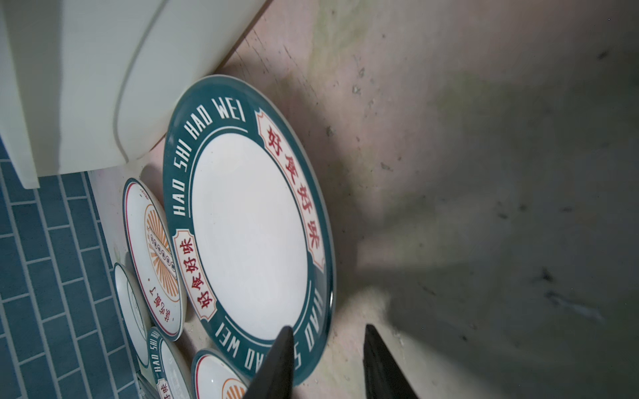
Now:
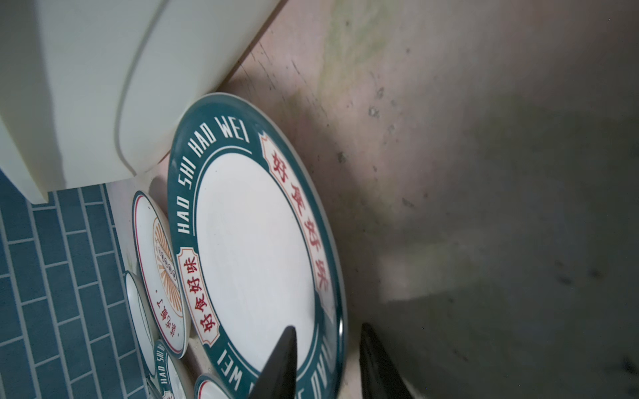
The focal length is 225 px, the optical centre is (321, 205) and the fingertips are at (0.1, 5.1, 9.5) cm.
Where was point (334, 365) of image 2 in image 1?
[325, 311]
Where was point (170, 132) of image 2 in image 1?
[166, 116]
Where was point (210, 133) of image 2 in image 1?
[206, 114]
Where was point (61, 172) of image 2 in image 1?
[58, 155]
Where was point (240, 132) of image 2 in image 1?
[237, 112]
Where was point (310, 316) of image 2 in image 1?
[303, 276]
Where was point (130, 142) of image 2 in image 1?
[128, 128]
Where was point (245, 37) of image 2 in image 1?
[239, 25]
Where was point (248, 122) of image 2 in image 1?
[244, 101]
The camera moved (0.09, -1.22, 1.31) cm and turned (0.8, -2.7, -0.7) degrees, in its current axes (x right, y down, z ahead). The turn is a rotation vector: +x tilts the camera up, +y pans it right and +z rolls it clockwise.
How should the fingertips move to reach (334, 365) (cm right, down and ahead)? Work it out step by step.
Same point in image 1: (325, 311)
Lens distortion: small
With the camera's turn undone = (325, 311) rotated by (-0.8, 2.7, 0.7) degrees = (334, 315)
Shift in y = 315 - 365 = -50 px
Pixels from centre = 315 - 205 = 110 px
Depth = (focal length × move down - pixels from centre × move ahead) / shift = (225 × (-1.22) - 110 × 1.31) / (-50) = (-274.5 - 144.1) / (-50) = -418.6 / (-50) = 8.4 cm
Right of the camera ≈ 0.5 cm
Down from the camera ≈ 5.6 cm
From the fingertips = (right, down, depth) - fingertips = (0.5, 5.6, 8.4) - (0.1, 5.1, 9.5) = (0.4, 0.5, -1.1) cm
Between the fingers? yes
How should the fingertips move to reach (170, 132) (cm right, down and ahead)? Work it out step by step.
Same point in image 1: (166, 116)
Lens distortion: small
With the camera's turn undone = (166, 116) rotated by (-0.8, 2.7, 0.7) degrees = (183, 120)
Shift in x = 183 - 170 = 13 px
Pixels from centre = 183 - 321 = -138 px
Depth = (focal length × move right - pixels from centre × move ahead) / shift = (225 × 0.09 - (-138) × 1.31) / 13 = (20.25 - (-180.78)) / 13 = 201.03 / 13 = 15.5 cm
Right of the camera ≈ -10.4 cm
Down from the camera ≈ -4.7 cm
From the fingertips = (right, down, depth) - fingertips = (-10.4, -4.7, 15.5) - (0.1, 5.1, 9.5) = (-10.5, -9.8, 6.0) cm
Between the fingers? no
